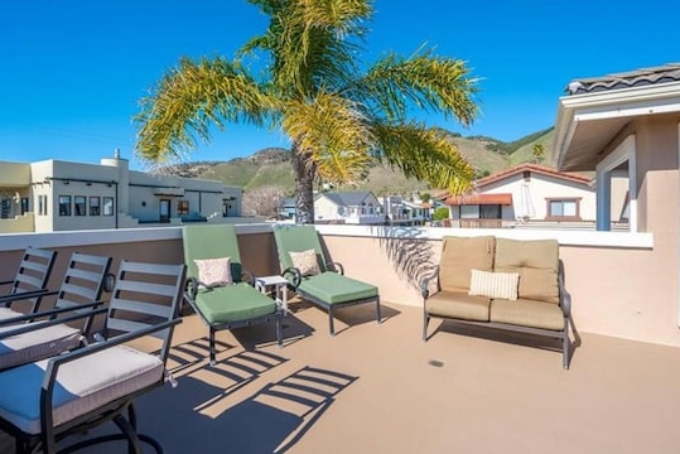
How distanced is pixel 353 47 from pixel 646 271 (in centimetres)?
508

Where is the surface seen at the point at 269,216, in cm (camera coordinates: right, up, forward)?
(-687, 109, 3468)

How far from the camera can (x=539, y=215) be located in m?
21.5

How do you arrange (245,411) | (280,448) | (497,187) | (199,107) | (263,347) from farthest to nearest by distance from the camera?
1. (497,187)
2. (199,107)
3. (263,347)
4. (245,411)
5. (280,448)

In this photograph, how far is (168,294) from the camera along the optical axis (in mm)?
2424

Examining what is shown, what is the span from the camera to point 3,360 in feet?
7.38

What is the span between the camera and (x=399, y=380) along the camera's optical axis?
11.2 feet

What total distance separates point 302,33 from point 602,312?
5653 millimetres

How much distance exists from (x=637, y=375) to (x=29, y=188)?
2581 centimetres

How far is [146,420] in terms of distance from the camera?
2.73 metres

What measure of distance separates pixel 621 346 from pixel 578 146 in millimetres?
3380

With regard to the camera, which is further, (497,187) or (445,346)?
(497,187)

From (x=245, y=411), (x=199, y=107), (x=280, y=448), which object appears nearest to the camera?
(x=280, y=448)

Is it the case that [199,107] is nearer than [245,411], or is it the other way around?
[245,411]

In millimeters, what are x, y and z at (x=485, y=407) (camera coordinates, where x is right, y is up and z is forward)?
(1162, -1446, 2952)

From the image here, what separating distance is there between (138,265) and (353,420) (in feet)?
6.43

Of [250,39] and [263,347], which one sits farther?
[250,39]

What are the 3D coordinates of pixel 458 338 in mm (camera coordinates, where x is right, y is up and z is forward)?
(1446, -1356, 4461)

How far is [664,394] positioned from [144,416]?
4.31 metres

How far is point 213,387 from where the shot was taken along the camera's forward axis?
3.24m

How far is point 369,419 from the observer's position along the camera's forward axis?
2768 mm

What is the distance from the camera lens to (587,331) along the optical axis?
4650 millimetres

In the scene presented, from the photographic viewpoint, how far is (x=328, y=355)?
13.1 feet
